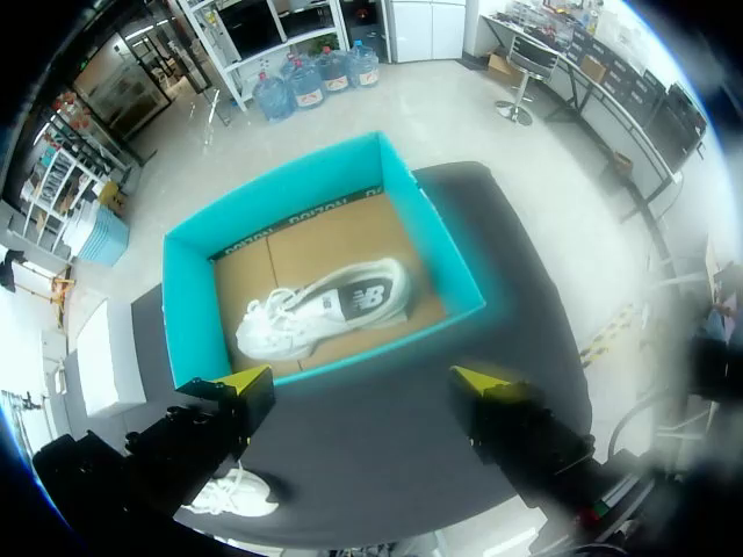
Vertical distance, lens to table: 395 mm
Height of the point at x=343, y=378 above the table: 0 mm
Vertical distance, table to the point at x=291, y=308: 87 mm
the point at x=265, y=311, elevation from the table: 88 mm
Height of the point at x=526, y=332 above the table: 0 mm
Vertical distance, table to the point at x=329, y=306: 93 mm
